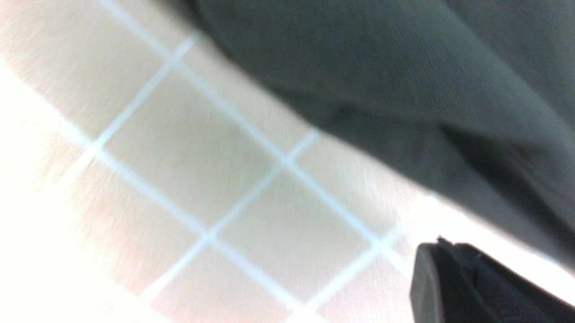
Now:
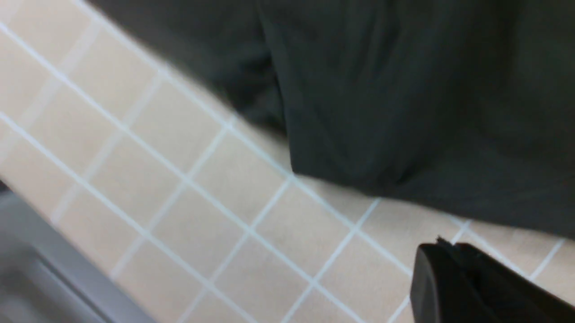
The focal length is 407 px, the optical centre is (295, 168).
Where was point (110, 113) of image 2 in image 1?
out of view
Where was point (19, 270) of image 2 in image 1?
out of view
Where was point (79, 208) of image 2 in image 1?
out of view
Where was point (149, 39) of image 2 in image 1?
out of view
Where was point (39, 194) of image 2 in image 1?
out of view
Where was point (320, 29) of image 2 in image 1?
out of view
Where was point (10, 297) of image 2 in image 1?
out of view
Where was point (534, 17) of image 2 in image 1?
out of view
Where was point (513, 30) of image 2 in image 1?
out of view
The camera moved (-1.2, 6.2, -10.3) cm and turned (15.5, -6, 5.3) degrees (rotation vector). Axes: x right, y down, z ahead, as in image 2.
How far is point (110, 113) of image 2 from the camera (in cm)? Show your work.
Match in image 1: out of view, so can't triangulate
Depth ≈ 24.4 cm
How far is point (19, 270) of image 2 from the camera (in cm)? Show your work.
Match in image 1: out of view, so can't triangulate
Depth ≈ 40.3 cm
